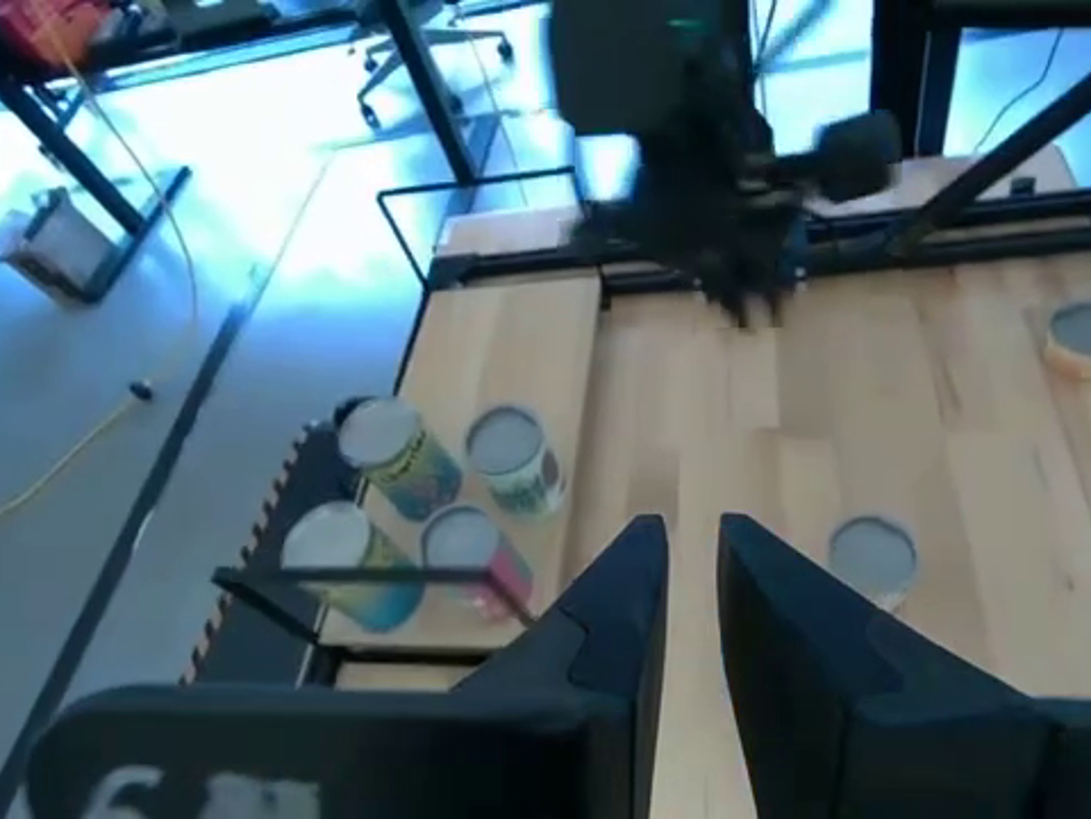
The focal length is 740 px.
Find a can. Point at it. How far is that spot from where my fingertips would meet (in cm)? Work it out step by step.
Where the fingertips would meet: pixel (686, 546), depth ≈ 11.0 cm
Can: pixel (392, 447), depth ≈ 58.2 cm
Forward = object depth − fingertip depth = 58.2 − 11.0 = 47.2 cm
Right of the fingertips ≈ -18.9 cm
Down from the fingertips ≈ 0.4 cm
Total distance = √(forward² + right² + down²) = √(47.2² + (-18.9)² + 0.4²) = 50.8 cm
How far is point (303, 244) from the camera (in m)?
2.50
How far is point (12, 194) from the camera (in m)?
3.13
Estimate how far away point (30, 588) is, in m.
1.85
